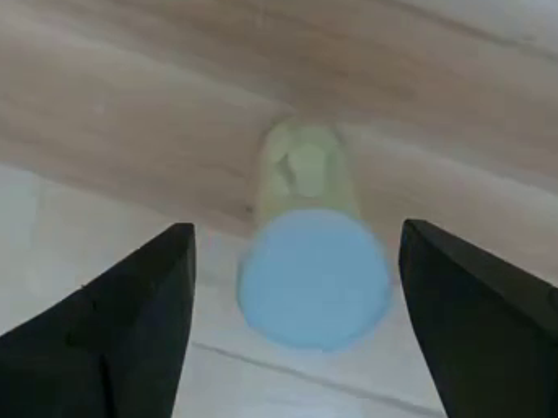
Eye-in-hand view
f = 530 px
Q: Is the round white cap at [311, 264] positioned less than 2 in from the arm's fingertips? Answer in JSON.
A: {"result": true}
